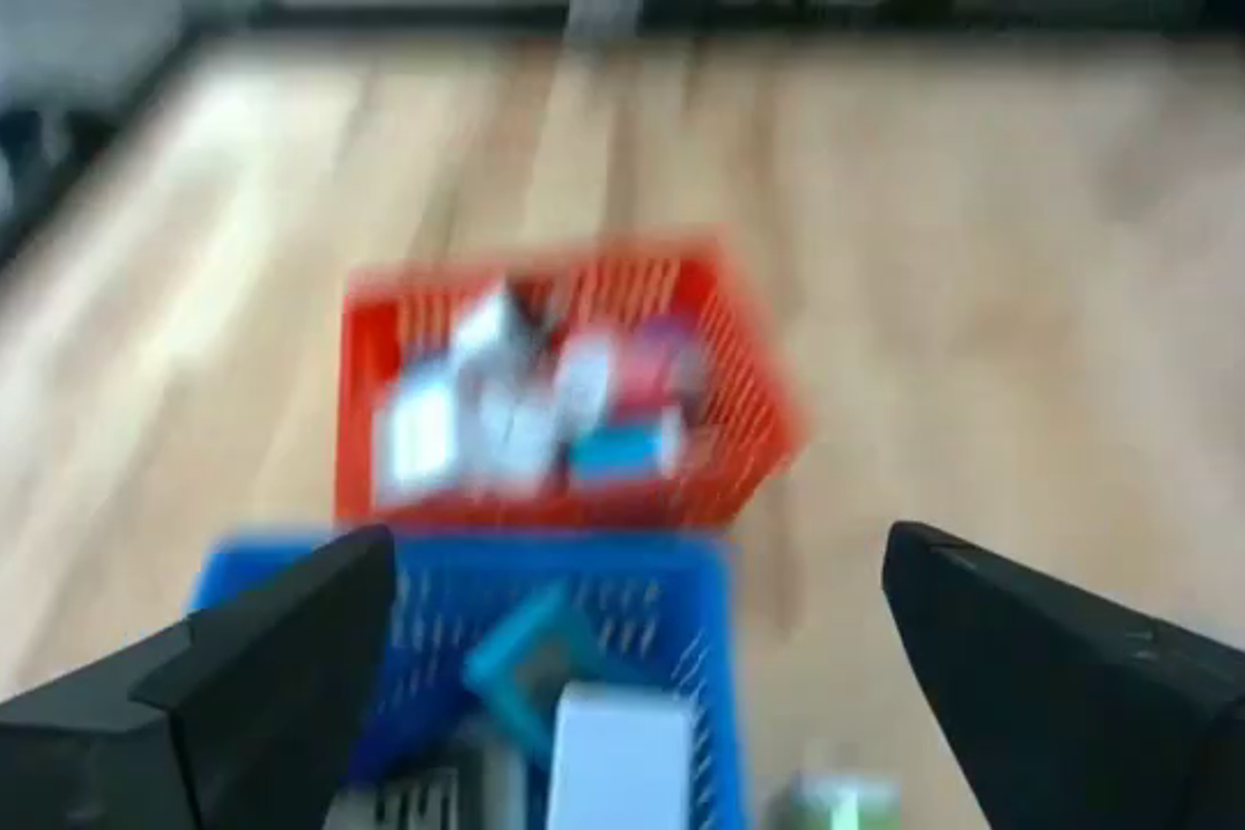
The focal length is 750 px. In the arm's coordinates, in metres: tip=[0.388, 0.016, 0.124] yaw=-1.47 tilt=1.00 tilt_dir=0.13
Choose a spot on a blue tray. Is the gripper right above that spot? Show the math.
Blue tray: at (644, 577)
Where the gripper would land: (637, 726)
Gap right in the picture ≈ 0.004 m
Gap up in the picture ≈ 0.044 m
Picture right, in the arm's axes = (cos(yaw), sin(yaw)) = (cos(-1.47), sin(-1.47)) = (0.101, -0.995)
Picture up, in the arm's axes = (-sin(yaw), cos(yaw)) = (0.995, 0.101)
Move = gap right × picture right + gap up × picture up = 0.004 × (0.101, -0.995) + 0.044 × (0.995, 0.101) = (0.044, 0.000) m
New position = tip + move = (0.388, 0.016) + (0.044, 0.000) = (0.432, 0.016) m
Length of the move = √(0.044² + 0.000²) = 0.044 m
Lined up (within 0.02 m)? 0.044 ≥ 0.02, so no
